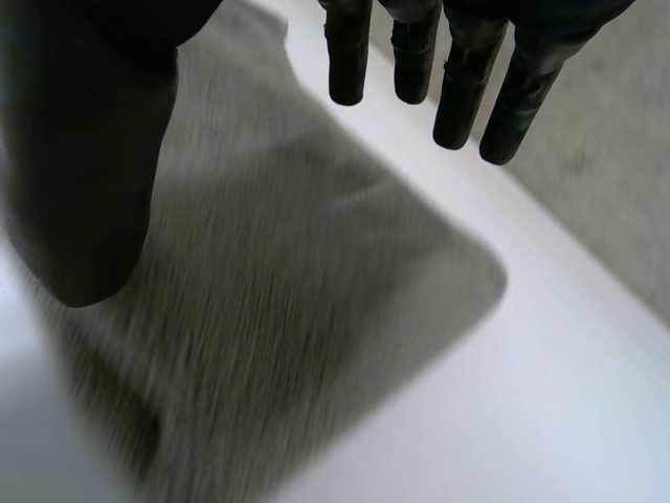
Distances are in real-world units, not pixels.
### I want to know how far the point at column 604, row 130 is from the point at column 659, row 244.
Close to 16.1cm.

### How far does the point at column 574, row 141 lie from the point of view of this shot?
54.8cm or so.

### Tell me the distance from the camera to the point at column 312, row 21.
The point at column 312, row 21 sits about 57.2cm away.

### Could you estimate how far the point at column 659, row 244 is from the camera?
I'd say 51.9cm.

